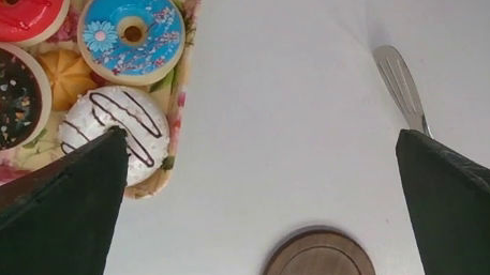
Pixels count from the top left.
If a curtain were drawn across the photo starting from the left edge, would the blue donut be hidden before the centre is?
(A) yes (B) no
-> A
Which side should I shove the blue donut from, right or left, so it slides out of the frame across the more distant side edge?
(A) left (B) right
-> A
